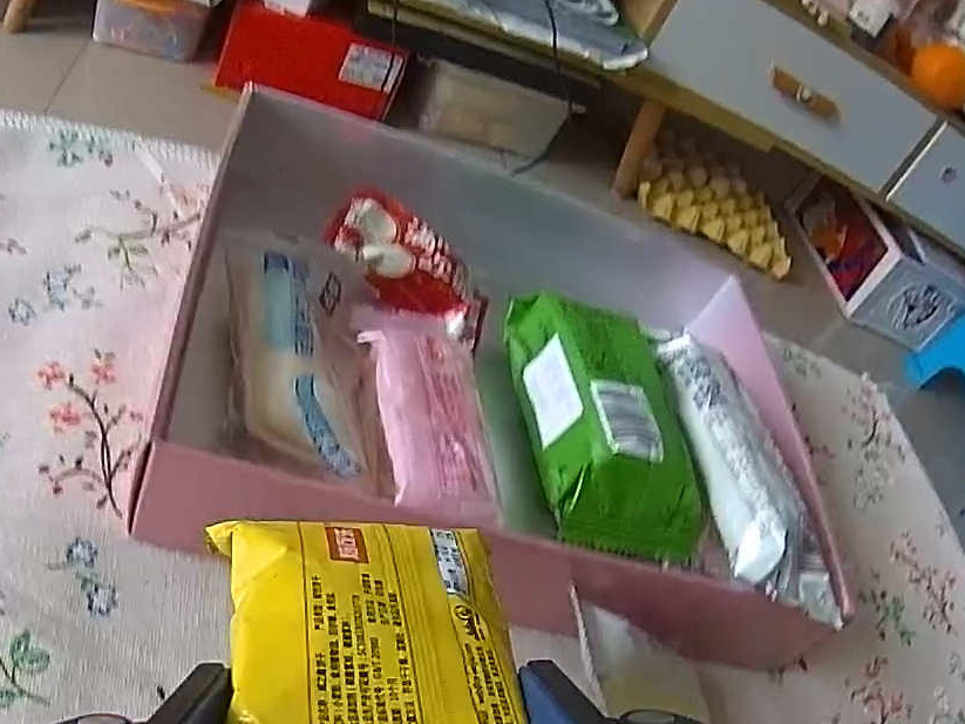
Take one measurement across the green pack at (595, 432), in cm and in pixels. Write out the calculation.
True size ~ 5.2 cm
Endpoints: (534, 449), (674, 411)
Size in the image = sqrt((674 - 534)**2 + (449 - 411)**2) = 145 px
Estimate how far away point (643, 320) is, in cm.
41.8
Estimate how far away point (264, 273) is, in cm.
29.5
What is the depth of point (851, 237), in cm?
128.2
